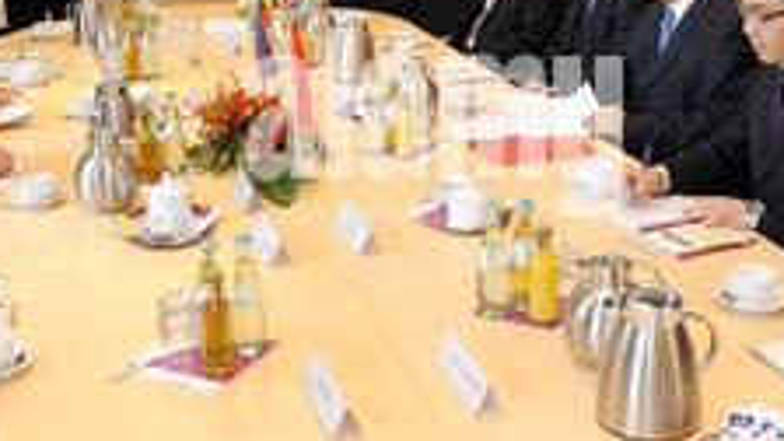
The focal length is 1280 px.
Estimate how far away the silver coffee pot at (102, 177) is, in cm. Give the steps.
Edge pixels: (104, 131), (104, 214)
True size: about 18.3 cm
Apparent size = 214 - 131 = 83 px
Distance = focal length * true size / apparent size = 1280 * 18.3 / 83 = 282.2 cm
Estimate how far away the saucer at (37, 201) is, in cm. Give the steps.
Edge pixels: (5, 200), (61, 202)
True size: about 12.8 cm
Apparent size = sqrt((61 - 5)^2 + (202 - 200)^2) = 56 px
Distance = focal length * true size / apparent size = 1280 * 12.8 / 56 = 292.6 cm
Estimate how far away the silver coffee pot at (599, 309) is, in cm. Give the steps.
Edge pixels: (651, 264), (575, 361)
True size: about 19.2 cm
Apparent size = sqrt((651 - 575)^2 + (361 - 264)^2) = 123 px
Distance = focal length * true size / apparent size = 1280 * 19.2 / 123 = 199.8 cm
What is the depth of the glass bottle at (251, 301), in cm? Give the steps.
Edge pixels: (242, 230), (252, 357)
True size: about 20.8 cm
Apparent size = sqrt((252 - 242)^2 + (357 - 230)^2) = 127 px
Distance = focal length * true size / apparent size = 1280 * 20.8 / 127 = 209.6 cm
